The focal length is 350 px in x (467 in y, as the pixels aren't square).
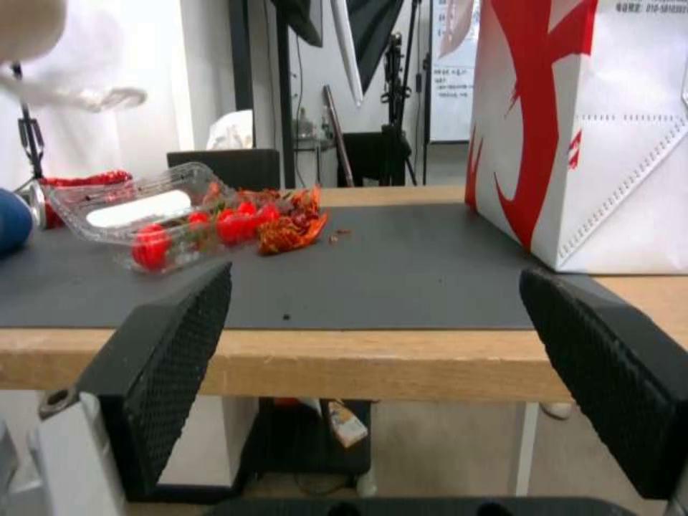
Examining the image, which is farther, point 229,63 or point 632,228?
point 229,63

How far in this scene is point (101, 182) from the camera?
56.6 cm

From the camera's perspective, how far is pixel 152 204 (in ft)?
1.505

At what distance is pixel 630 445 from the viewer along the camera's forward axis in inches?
3.03

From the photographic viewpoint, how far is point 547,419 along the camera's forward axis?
4.304ft

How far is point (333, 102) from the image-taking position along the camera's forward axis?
2.698m

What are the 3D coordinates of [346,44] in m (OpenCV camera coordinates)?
(0.007, -0.578, 1.247)

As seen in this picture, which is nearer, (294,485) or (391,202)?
(391,202)

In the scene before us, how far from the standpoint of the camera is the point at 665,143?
271 mm

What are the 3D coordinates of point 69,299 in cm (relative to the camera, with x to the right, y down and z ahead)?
(-23.0, 2.5, 29.0)

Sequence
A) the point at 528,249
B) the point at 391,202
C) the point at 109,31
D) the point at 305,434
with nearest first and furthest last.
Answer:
the point at 528,249
the point at 391,202
the point at 109,31
the point at 305,434

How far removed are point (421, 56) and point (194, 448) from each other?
231.5cm

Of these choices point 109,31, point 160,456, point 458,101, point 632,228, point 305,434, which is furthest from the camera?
point 458,101

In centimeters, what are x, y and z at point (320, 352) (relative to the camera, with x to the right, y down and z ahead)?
(-1.4, 4.2, 20.9)

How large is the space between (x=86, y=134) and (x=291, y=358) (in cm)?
94.9

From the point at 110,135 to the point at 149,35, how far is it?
0.214 meters

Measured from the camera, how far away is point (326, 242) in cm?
41.7

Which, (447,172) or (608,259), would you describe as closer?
(608,259)

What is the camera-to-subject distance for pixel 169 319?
8.4 centimetres

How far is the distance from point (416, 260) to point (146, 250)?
0.258 metres

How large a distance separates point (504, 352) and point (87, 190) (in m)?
0.475

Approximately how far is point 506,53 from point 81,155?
99.1 cm

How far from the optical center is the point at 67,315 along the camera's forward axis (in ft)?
0.863
